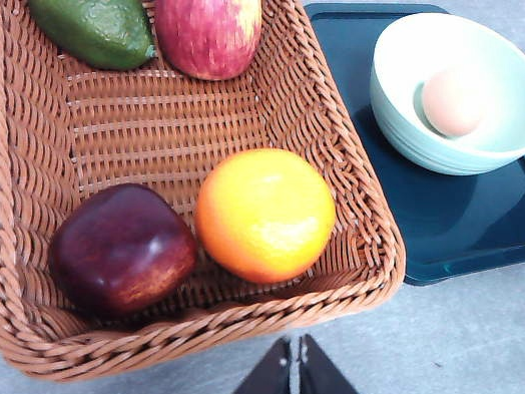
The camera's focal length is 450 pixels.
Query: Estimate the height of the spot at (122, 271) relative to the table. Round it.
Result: Around 0.07 m
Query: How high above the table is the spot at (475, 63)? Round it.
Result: Around 0.04 m
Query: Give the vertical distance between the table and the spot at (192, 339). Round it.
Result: Around 0.06 m
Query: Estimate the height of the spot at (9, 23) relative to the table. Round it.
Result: Around 0.05 m
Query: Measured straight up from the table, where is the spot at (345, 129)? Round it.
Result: Around 0.07 m
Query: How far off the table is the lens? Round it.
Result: Around 0.27 m
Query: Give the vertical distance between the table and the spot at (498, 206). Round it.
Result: Around 0.00 m
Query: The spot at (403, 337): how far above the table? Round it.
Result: Around 0.00 m
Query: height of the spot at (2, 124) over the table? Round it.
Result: Around 0.06 m
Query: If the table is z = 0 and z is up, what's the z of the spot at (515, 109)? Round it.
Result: Around 0.04 m
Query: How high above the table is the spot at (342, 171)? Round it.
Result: Around 0.06 m
